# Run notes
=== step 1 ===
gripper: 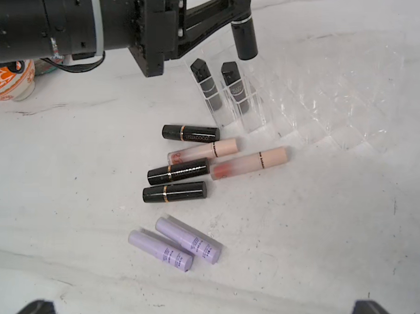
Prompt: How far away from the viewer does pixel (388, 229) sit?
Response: 0.313 metres

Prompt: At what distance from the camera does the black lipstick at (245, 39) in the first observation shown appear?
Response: 0.278 metres

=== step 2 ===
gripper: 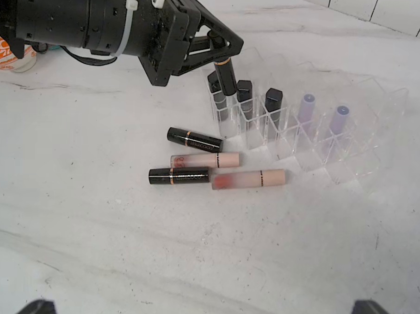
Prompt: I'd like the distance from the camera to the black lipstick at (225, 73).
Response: 0.347 metres

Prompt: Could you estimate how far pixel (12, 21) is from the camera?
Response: 0.200 metres

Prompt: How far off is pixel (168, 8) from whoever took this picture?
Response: 0.246 metres

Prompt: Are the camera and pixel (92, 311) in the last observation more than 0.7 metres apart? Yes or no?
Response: no

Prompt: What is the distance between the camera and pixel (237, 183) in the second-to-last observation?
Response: 0.381 metres

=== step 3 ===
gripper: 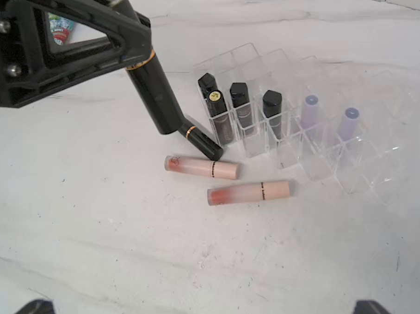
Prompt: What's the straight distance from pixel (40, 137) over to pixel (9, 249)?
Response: 0.160 metres

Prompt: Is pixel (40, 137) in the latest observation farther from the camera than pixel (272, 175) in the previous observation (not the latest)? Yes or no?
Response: yes

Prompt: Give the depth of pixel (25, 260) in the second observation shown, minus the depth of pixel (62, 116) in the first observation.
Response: -0.136 metres

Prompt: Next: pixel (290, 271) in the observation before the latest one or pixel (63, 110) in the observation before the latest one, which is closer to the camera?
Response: pixel (290, 271) in the observation before the latest one

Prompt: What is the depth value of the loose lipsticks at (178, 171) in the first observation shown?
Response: 0.391 metres

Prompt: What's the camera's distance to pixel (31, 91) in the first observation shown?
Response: 0.580 metres

